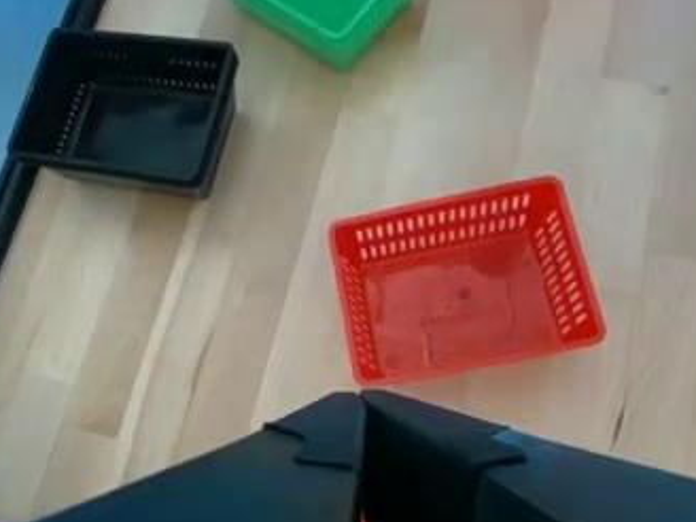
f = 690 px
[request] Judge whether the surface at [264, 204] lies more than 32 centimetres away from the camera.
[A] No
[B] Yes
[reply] [B]
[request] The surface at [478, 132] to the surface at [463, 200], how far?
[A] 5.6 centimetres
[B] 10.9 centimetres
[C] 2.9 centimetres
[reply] [B]
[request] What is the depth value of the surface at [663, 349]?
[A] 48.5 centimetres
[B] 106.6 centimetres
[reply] [A]
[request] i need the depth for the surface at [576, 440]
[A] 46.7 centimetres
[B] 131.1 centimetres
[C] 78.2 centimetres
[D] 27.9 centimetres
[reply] [A]
